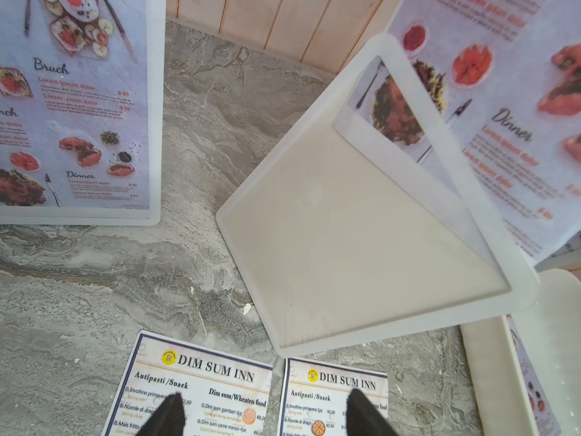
The distance separating the Dim Sum Inn menu seen at (221, 383) from the fingertips is 189 millimeters.
The lateral move that lines the hand up with the DIM SUM INN holder seen at (356, 270) is 68 millimeters to the right.
The forward distance from the fingertips along the approach axis to the DIM SUM INN holder seen at (356, 270) is 111 millimeters.
